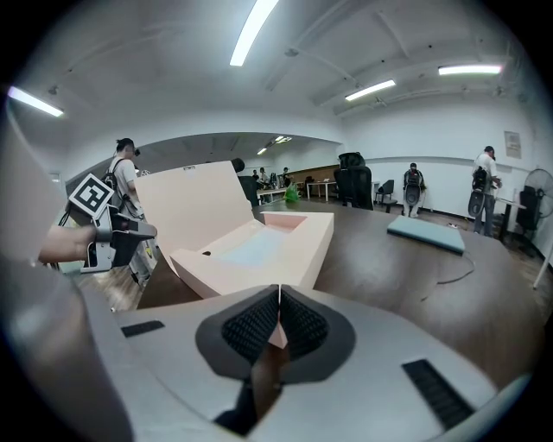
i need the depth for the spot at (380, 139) 2.92 meters
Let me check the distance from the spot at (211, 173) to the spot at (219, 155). 5.74 meters
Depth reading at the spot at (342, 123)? 3.72 meters
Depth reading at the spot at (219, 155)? 4.96 meters
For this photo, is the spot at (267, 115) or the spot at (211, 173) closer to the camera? the spot at (211, 173)
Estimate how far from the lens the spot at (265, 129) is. 2.76 meters
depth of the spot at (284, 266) 0.16 meters
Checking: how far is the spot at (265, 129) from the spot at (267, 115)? 0.42 meters
